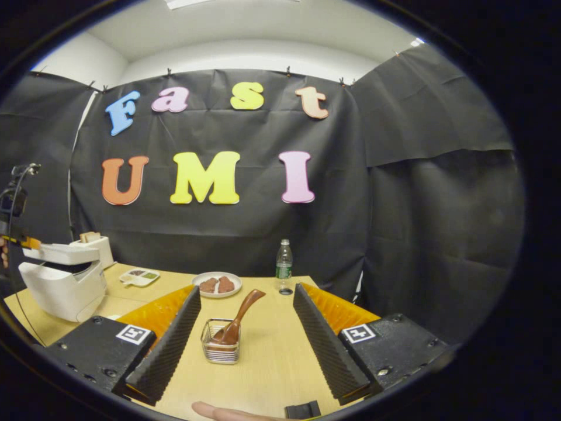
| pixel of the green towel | Not found. |
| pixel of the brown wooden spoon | (234, 327) |
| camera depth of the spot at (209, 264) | 854 mm. |
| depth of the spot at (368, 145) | 923 mm. |
